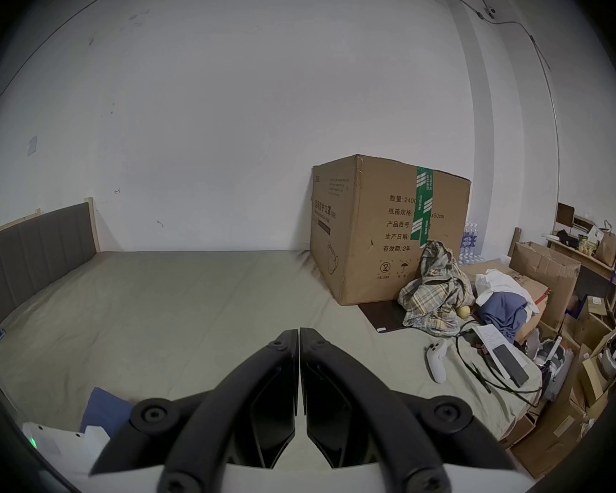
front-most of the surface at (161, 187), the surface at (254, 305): The surface at (254, 305)
